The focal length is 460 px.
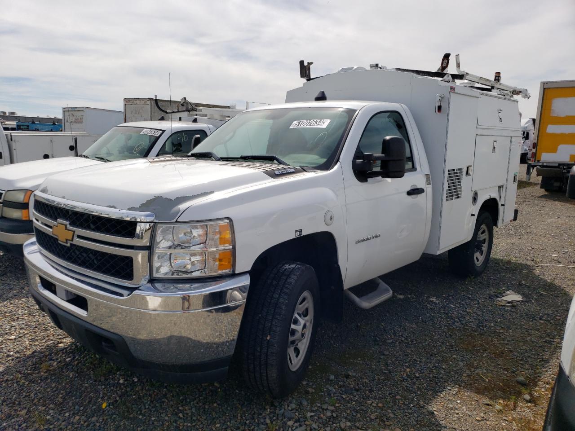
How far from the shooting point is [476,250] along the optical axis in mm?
5789

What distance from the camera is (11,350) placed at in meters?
3.65

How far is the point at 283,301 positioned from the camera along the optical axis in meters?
2.78

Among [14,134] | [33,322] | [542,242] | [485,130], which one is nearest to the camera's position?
[33,322]

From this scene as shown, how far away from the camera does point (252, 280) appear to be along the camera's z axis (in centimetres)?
294

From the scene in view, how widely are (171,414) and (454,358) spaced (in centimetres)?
225

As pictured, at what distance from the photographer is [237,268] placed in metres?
2.56

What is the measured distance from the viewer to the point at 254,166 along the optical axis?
129 inches

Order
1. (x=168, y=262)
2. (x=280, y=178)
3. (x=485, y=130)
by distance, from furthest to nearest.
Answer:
(x=485, y=130)
(x=280, y=178)
(x=168, y=262)

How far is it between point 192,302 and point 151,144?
484cm

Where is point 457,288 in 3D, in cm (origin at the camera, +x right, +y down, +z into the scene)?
(199, 86, 544)

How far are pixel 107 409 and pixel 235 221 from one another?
1.52m

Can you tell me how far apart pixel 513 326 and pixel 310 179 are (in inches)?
107

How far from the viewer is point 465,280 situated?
5.73 meters

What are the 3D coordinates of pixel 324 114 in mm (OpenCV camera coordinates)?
(309, -851, 3916)

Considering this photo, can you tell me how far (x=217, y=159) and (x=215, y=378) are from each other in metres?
1.81

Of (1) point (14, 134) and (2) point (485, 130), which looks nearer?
(2) point (485, 130)

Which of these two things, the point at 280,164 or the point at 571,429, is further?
the point at 280,164

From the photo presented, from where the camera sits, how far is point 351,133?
12.0 feet

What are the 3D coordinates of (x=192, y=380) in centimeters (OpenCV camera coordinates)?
(-54, 93, 260)

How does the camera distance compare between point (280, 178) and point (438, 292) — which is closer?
point (280, 178)

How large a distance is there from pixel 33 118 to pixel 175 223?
4481cm

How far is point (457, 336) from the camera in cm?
418
